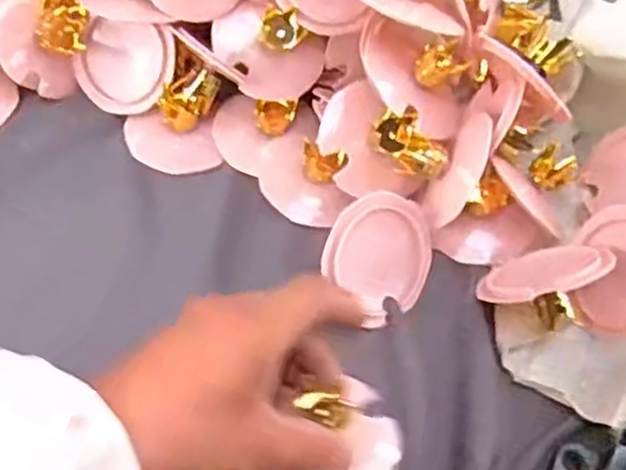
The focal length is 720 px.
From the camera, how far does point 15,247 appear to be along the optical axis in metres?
0.409

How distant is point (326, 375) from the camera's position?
0.350m

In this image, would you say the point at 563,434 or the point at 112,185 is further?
the point at 112,185

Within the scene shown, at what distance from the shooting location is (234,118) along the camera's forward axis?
48.8cm

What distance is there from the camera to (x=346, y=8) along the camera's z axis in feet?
1.546

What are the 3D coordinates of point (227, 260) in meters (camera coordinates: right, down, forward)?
(-0.051, 0.015, 0.429)

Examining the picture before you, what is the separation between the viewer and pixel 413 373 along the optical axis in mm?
399

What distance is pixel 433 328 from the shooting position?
0.418 meters

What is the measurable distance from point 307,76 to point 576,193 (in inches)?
7.76

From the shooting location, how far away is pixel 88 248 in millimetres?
417

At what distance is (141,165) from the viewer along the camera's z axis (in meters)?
0.466

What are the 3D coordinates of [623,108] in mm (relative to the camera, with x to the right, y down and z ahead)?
(213, -87, 496)

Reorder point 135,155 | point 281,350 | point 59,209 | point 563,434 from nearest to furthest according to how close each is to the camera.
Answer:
point 281,350
point 563,434
point 59,209
point 135,155

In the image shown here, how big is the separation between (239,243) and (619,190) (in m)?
0.244

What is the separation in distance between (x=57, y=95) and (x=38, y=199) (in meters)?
0.090

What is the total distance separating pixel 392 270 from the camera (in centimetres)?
42.1

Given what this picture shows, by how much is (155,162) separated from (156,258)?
0.080 meters

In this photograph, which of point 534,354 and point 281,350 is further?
point 534,354

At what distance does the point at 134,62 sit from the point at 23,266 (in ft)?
0.524

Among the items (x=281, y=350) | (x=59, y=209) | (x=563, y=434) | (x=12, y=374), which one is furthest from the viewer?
(x=59, y=209)

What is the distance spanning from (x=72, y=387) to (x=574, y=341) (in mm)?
287

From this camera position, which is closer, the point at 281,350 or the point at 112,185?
the point at 281,350

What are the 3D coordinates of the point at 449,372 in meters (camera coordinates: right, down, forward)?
(0.075, 0.076, 0.399)
